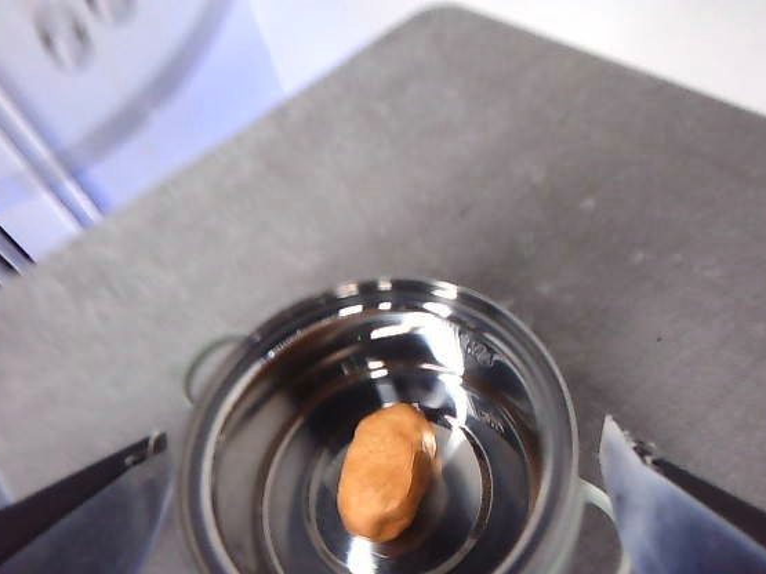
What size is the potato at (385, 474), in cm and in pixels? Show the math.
Physical size ≈ 8.8 cm
Edge pixels: (366, 538), (407, 404)
Apparent size = √((407 - 366)² + (538 - 404)²) = 140 px
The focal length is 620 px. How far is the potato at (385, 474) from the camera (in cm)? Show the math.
Depth = focal length · physical size / apparent size = 620 · 8.8 / 140 = 39.0 cm
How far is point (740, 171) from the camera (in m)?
0.60
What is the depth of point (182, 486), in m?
0.37
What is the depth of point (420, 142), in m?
0.72
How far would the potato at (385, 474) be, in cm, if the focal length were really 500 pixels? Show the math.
Depth = focal length · physical size / apparent size = 500 · 8.8 / 140 = 31.4 cm
